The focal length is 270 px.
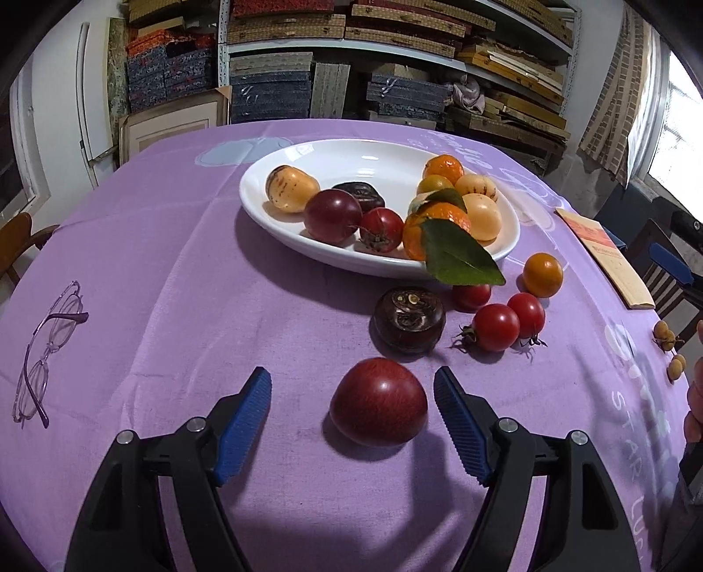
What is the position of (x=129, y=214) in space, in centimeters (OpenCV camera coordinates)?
(-27.4, -10.5, 23.4)

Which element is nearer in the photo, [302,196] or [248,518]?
[248,518]

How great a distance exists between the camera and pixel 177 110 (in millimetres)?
833

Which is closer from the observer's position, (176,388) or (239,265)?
(176,388)

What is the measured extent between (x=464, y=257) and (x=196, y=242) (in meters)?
0.21

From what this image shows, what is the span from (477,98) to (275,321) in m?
1.66

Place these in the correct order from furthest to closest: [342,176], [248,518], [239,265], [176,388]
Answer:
1. [342,176]
2. [239,265]
3. [176,388]
4. [248,518]

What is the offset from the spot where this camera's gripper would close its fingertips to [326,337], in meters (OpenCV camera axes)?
(-0.015, -0.013, 0.024)

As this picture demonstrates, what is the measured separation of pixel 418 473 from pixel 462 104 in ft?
5.26

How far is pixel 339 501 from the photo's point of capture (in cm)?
9.6

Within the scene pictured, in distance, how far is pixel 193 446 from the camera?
0.197 ft

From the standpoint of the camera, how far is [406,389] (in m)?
0.10

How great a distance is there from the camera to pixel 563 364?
0.15m

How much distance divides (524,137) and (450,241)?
5.107 ft

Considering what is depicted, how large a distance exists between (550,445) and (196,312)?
7.77 inches

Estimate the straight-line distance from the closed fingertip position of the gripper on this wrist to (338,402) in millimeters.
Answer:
28

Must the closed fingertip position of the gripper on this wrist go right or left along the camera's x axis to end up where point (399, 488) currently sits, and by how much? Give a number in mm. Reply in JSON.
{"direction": "right", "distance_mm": 22}

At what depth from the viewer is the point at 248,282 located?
0.581ft

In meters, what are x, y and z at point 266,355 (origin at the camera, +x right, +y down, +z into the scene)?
(-0.048, 0.031, 0.142)

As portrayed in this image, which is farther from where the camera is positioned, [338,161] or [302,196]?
[338,161]

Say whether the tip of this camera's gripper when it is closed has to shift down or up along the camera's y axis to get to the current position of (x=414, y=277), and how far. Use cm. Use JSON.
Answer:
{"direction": "up", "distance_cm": 4.8}

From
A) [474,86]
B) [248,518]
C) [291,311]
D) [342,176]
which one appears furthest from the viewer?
[474,86]

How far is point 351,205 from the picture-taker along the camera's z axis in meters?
0.17

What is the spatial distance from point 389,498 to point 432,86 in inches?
60.62

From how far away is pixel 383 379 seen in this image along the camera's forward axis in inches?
3.98

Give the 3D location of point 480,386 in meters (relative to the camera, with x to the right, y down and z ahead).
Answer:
(0.075, 0.051, 0.141)

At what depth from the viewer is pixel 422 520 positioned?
0.09 m
